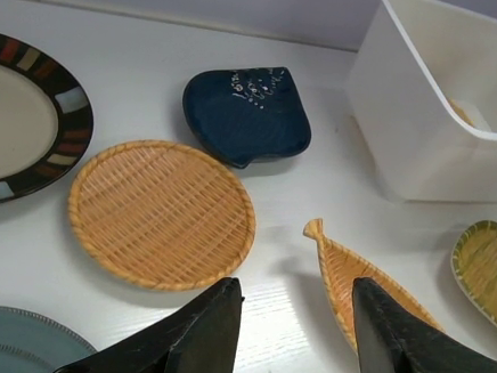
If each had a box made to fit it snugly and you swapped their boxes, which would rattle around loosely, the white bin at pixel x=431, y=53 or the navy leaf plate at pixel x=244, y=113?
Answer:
the navy leaf plate
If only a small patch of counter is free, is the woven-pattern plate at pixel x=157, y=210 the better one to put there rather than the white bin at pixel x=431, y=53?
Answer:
yes
